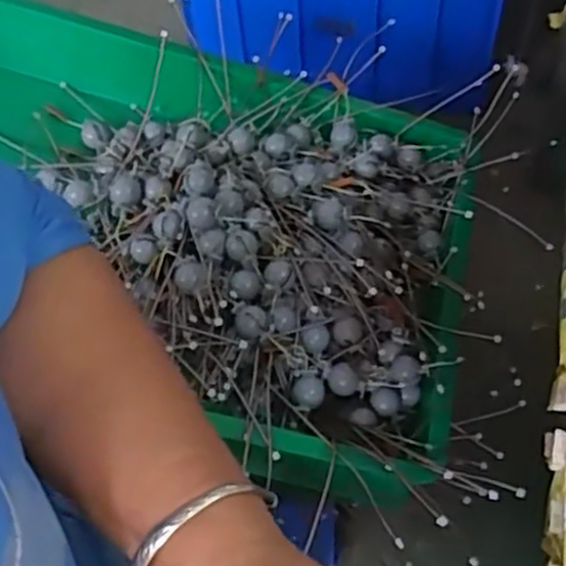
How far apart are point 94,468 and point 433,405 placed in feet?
1.014

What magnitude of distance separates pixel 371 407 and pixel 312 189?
0.194 metres

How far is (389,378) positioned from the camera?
0.574 m

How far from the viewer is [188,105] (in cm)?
75.2

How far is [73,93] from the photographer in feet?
2.537

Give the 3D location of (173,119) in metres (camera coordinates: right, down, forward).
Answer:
(-0.107, -0.164, 0.768)

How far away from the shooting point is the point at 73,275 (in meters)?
0.361

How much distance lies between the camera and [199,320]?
1.894ft

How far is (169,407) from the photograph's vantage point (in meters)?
0.314

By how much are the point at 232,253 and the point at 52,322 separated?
26.6 centimetres

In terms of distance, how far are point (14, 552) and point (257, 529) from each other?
0.269 ft

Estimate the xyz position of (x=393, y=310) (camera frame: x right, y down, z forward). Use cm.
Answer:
(9.1, 2.2, 60.3)

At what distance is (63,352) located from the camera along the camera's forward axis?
1.087 feet

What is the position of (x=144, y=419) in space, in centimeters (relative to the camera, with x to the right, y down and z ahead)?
(-5.4, 5.4, 30.3)

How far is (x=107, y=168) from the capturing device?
0.709 metres

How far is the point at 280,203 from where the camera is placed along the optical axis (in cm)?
64.8
